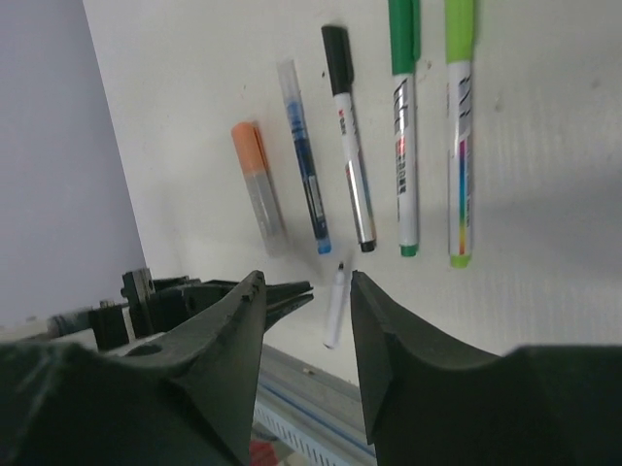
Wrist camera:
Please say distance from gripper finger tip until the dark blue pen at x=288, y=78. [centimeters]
17.8
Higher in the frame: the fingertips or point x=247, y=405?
The fingertips
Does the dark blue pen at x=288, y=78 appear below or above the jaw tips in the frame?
Above
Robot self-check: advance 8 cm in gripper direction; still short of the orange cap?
Yes
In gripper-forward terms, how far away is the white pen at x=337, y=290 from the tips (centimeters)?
7.0
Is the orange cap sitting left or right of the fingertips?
left
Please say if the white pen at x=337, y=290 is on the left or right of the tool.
right
